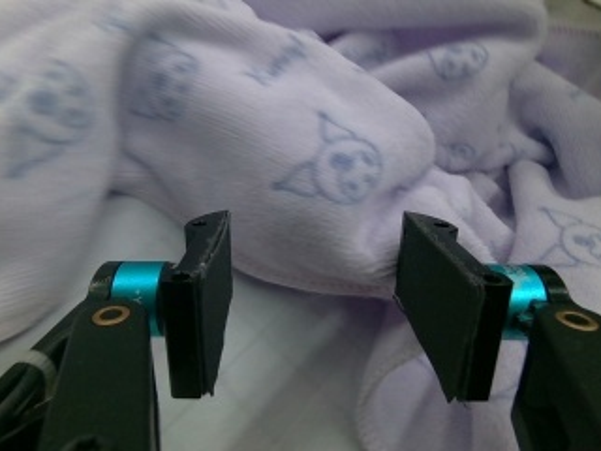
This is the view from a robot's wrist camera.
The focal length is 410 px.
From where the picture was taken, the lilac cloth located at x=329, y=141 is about 5 in away.
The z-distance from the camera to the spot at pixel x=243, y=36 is 5 in.
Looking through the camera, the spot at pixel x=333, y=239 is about 4 in away.
